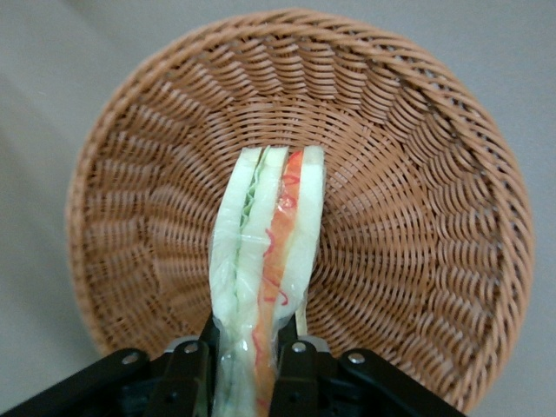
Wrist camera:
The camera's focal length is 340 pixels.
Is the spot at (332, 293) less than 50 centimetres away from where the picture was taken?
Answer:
Yes
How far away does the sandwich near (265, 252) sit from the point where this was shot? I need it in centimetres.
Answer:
14.7
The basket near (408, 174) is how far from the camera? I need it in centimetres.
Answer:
22.5
